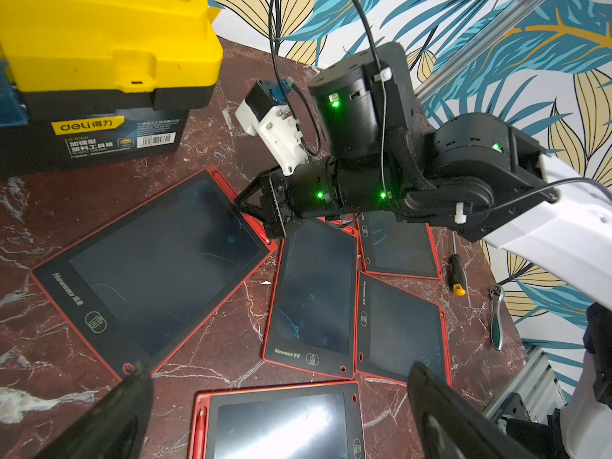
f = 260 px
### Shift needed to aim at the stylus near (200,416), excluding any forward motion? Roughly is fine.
Shift it 8 cm left and 19 cm down.

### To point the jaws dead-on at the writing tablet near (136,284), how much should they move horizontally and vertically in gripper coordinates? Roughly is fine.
Shift 15 cm left and 8 cm down.

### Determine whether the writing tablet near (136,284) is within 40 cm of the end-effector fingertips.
yep

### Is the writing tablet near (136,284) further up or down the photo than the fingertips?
The writing tablet near (136,284) is further up in the photo.

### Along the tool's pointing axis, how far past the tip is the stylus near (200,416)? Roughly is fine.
9 cm in the pointing direction.

